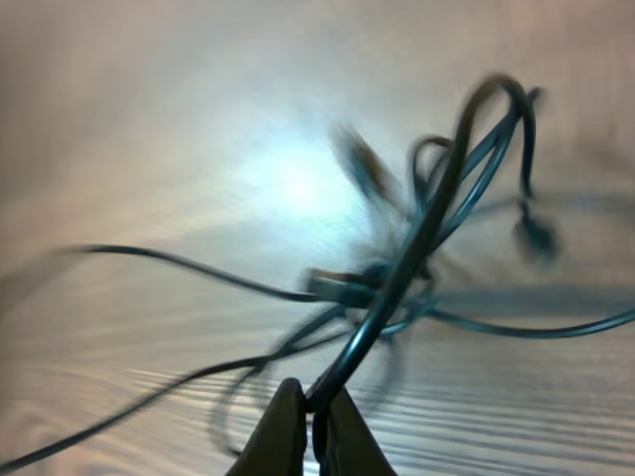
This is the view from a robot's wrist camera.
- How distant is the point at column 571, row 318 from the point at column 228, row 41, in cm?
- Just about 30.4 centimeters.
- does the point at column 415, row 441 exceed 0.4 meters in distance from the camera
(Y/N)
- N.
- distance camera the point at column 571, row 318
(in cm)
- Roughly 21.3 centimeters.
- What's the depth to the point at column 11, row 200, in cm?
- 60.0 centimeters, roughly.
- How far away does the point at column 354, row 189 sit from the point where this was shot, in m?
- Roughly 0.281 meters from the viewpoint.
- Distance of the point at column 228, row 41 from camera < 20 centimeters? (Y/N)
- N.
